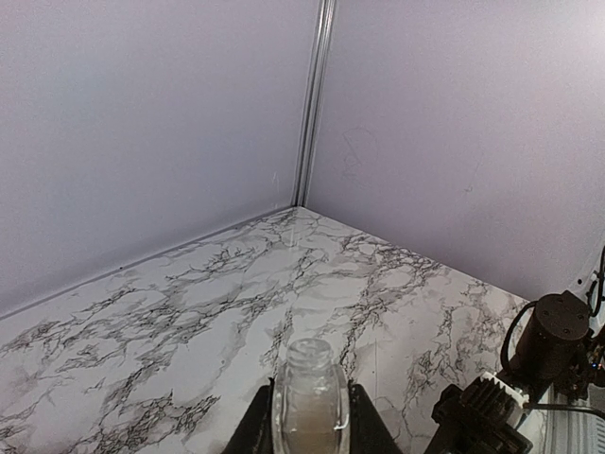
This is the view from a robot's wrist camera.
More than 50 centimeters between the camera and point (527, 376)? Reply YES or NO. NO
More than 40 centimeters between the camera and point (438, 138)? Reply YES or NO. YES
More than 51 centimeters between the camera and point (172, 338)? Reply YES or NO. NO
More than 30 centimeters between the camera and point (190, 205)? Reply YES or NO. YES
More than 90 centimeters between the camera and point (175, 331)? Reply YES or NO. NO
